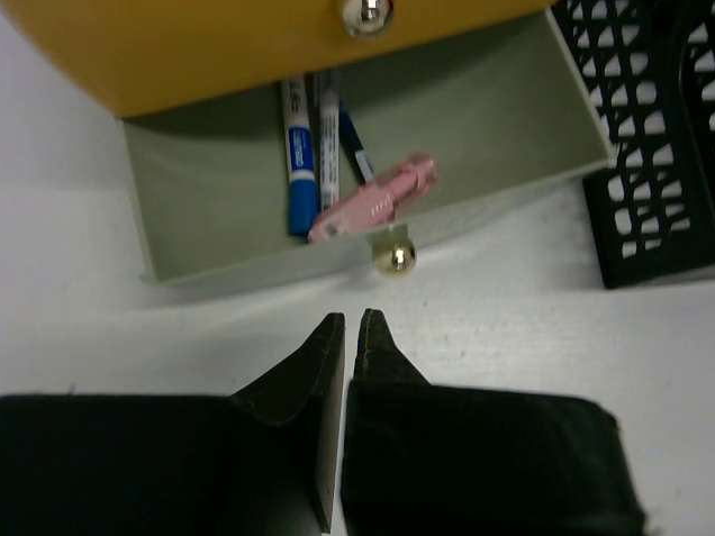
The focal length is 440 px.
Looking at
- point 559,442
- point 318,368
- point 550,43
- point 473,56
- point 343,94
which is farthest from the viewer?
point 343,94

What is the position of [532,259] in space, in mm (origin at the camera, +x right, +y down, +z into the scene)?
(114, -6, 285)

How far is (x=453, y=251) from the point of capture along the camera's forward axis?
28.3 cm

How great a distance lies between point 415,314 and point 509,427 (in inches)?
9.32

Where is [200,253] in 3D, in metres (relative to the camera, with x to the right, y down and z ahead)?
(-0.074, -0.007, 0.208)

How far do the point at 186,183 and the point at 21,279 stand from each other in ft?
0.448

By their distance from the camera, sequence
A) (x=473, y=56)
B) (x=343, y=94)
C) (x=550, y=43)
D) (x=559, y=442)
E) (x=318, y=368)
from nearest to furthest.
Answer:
(x=559, y=442)
(x=318, y=368)
(x=550, y=43)
(x=473, y=56)
(x=343, y=94)

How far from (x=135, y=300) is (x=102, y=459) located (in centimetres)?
25.6

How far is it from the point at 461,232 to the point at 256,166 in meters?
0.132

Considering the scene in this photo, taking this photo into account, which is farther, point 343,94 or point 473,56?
point 343,94

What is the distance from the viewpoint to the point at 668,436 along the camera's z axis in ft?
0.873

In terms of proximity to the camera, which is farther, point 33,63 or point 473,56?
point 33,63

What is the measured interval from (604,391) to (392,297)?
0.475ft

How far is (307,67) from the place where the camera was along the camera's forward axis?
192 mm

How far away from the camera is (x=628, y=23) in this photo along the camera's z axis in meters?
0.261

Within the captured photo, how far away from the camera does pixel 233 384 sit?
25.8 centimetres

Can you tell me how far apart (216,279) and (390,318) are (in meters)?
0.116

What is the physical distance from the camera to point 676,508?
258mm

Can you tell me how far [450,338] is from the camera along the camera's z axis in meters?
0.271

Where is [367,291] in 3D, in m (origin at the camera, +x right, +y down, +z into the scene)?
(0.006, 0.015, 0.274)

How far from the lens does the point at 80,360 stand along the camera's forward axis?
0.841 feet

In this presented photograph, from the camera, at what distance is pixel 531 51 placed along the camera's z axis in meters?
0.226

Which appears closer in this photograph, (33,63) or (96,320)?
(96,320)
